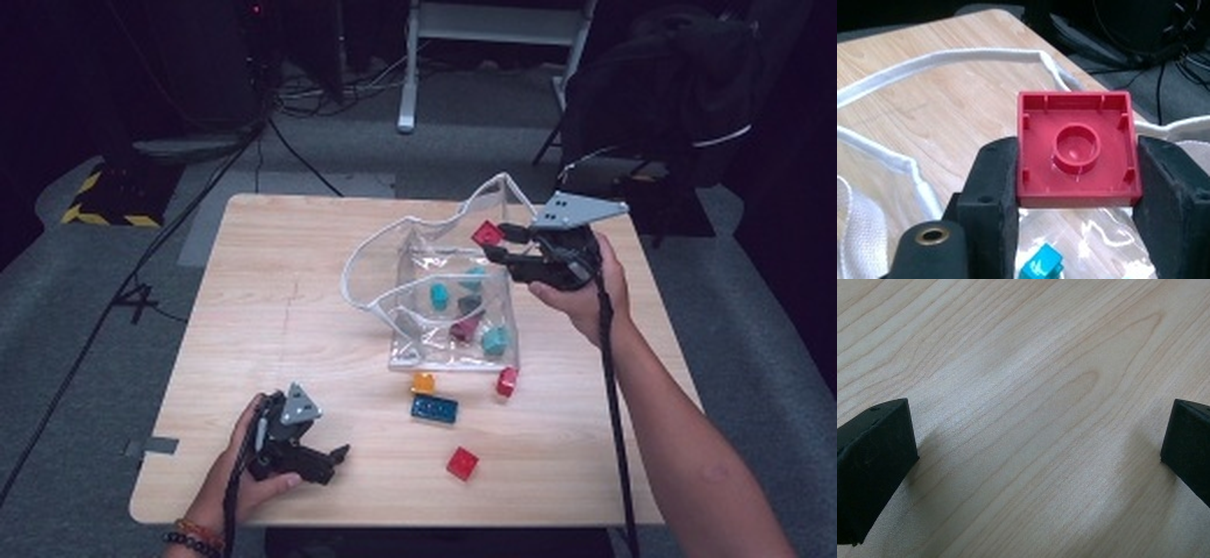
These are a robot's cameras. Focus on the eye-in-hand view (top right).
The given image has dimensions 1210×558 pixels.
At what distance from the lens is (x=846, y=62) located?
494 millimetres

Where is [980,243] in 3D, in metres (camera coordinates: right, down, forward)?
(-0.008, 0.019, 0.073)

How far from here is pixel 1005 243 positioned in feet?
0.248

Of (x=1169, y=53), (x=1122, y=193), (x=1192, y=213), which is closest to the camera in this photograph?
(x=1192, y=213)

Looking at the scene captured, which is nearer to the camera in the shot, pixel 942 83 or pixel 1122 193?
pixel 1122 193

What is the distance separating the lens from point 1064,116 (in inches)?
4.79

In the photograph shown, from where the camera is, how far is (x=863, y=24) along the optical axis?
1.409 meters

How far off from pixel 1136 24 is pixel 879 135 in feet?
4.686

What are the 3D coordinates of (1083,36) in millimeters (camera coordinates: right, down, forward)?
(270, -461, 1746)

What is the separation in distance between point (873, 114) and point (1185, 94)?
1.575 meters

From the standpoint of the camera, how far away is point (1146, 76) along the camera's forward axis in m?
1.772

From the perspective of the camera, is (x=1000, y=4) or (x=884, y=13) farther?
(x=1000, y=4)

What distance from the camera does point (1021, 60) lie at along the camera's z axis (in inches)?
9.69

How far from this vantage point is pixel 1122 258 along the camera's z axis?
13.64 inches

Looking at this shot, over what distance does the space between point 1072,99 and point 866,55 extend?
0.455 meters

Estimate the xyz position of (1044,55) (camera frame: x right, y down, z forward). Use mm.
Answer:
(13, -51, 235)

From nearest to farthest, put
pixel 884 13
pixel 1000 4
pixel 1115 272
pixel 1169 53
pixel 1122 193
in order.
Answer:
pixel 1122 193
pixel 1115 272
pixel 884 13
pixel 1000 4
pixel 1169 53

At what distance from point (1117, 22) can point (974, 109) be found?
4.422 feet

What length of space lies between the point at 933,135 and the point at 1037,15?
1327 mm

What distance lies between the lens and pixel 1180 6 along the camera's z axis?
5.831ft

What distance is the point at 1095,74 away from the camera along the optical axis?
1.722 meters

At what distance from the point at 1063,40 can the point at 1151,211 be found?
1.740 metres

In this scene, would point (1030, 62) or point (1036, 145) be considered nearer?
point (1036, 145)
